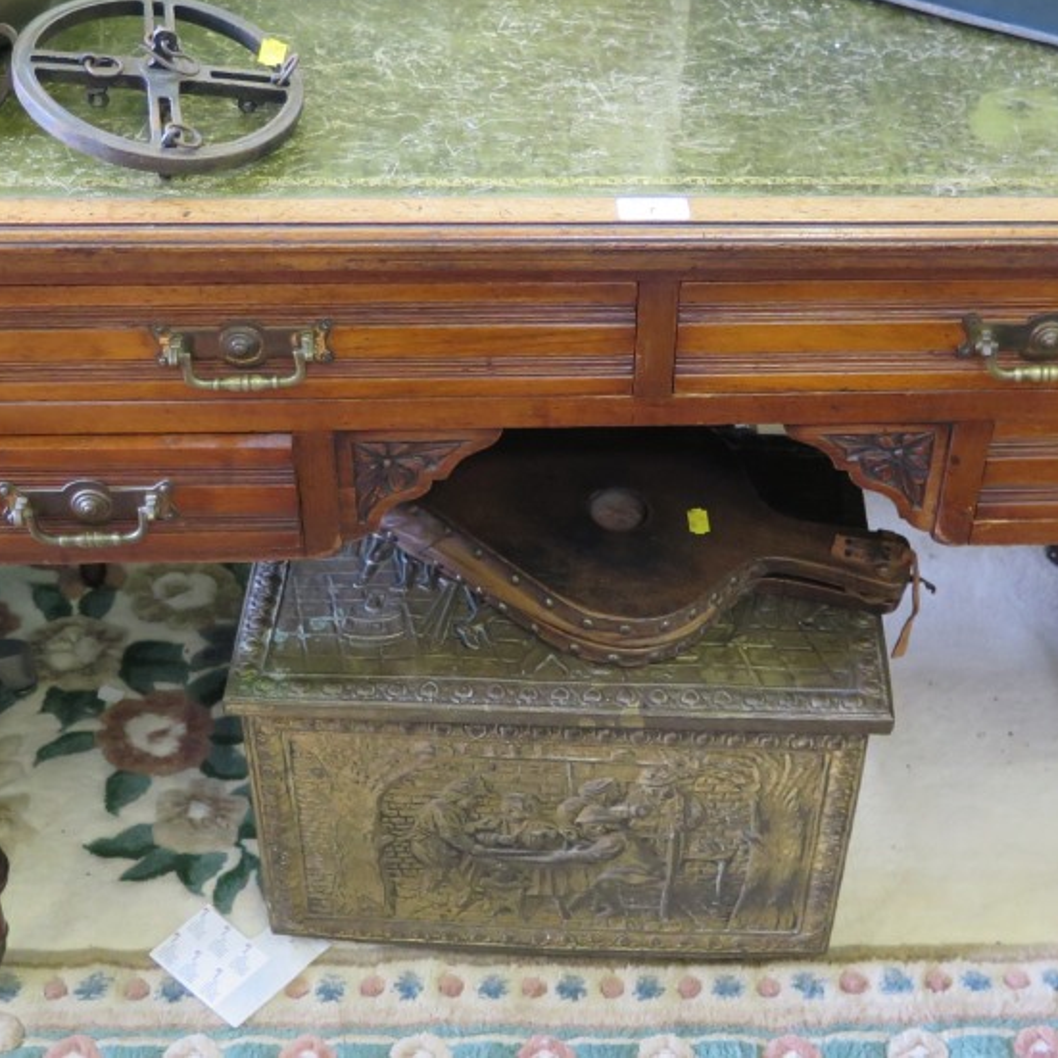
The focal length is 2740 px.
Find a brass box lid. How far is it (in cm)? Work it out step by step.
Location: (523, 673)
Endpoints: (239, 644), (888, 684)
Apparent size = sqrt((888 - 239)^2 + (684 - 644)^2) = 650 px
True size ≈ 43.8 cm
Distance = focal length * true size / apparent size = 2740 * 43.8 / 650 = 184.6 cm
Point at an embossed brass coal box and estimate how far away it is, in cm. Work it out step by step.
Location: (548, 769)
Endpoints: (246, 734), (855, 799)
Apparent size = sqrt((855 - 246)^2 + (799 - 734)^2) = 612 px
True size ≈ 41.9 cm
Distance = focal length * true size / apparent size = 2740 * 41.9 / 612 = 187.6 cm
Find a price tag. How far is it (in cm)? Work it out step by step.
Location: (233, 964)
Endpoints: (150, 957), (310, 964)
Apparent size = sqrt((310 - 150)^2 + (964 - 957)^2) = 160 px
True size ≈ 11.4 cm
Distance = focal length * true size / apparent size = 2740 * 11.4 / 160 = 195.2 cm
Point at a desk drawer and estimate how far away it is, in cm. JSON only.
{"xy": [139, 371], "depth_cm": 160.6}
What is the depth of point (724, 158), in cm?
160.3
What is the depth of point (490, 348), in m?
1.61
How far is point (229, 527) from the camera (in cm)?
168.1
